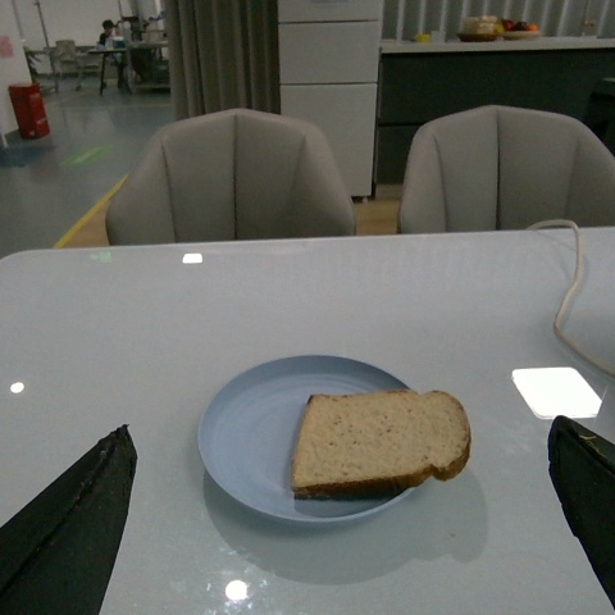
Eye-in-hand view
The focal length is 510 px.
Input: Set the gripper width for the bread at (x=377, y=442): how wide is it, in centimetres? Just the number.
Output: 13.6
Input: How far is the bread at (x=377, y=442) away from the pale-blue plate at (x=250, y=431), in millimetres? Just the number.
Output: 118
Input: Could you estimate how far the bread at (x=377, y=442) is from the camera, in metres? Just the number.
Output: 0.402
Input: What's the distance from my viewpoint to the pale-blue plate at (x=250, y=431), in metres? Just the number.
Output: 0.460
